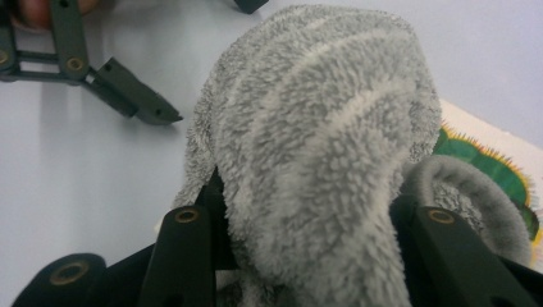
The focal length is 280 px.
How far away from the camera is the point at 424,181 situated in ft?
0.285

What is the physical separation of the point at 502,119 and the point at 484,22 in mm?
73

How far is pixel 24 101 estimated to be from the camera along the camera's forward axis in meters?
0.160

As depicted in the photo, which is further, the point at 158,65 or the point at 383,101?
the point at 158,65

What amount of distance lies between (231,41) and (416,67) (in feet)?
0.395

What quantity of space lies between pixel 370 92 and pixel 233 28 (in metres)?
0.134

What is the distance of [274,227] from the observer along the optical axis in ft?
0.211

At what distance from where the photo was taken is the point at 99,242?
0.127 meters

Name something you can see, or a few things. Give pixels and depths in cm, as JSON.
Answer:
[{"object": "bunched grey fuzzy cloth", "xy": [320, 147], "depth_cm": 6.5}]

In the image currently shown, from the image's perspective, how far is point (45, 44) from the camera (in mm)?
177

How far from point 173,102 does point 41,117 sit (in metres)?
0.075

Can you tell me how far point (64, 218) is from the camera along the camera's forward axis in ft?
0.432

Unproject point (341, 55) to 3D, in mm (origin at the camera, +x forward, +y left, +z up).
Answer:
(75, -19, 27)

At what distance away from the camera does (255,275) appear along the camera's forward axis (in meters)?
0.072

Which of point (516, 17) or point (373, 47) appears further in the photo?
point (516, 17)

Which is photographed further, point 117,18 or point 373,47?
point 117,18

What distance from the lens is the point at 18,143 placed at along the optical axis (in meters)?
0.149

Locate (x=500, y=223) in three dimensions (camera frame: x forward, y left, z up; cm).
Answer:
(8.6, -7.2, -2.2)
